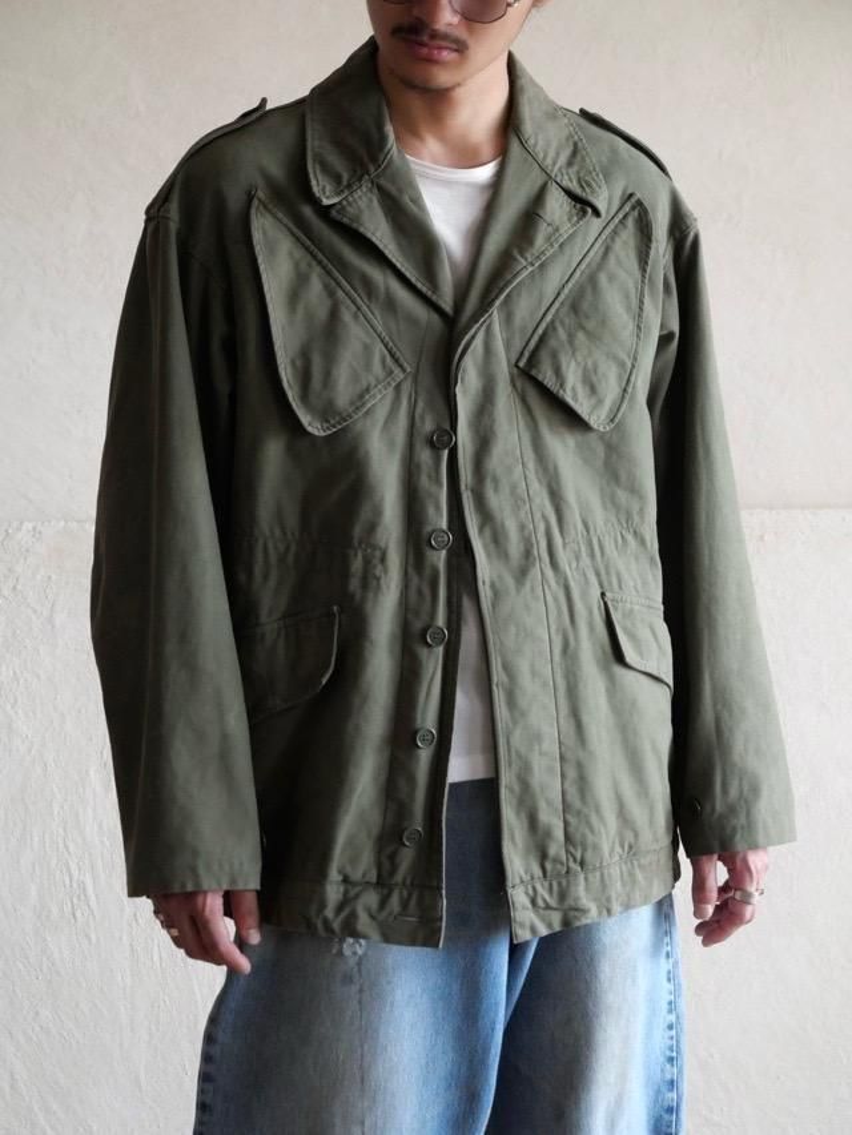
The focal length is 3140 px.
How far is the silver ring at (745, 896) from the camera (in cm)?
295.0
